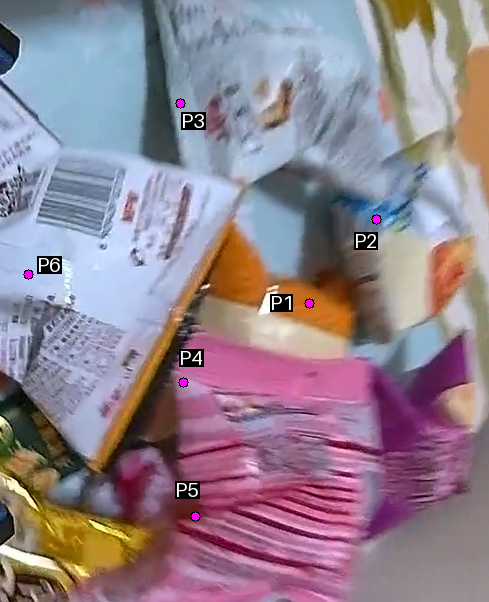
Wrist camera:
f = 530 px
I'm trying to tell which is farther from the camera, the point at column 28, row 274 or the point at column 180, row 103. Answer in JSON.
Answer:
{"result": "point at column 180, row 103"}
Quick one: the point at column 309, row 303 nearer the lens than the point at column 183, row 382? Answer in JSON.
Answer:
{"result": false}
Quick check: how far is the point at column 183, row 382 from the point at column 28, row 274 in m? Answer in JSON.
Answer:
{"result_m": 0.073}
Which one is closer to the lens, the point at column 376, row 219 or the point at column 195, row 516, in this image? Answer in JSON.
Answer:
{"result": "point at column 195, row 516"}
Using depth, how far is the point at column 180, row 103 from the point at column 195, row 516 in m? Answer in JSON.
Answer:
{"result_m": 0.163}
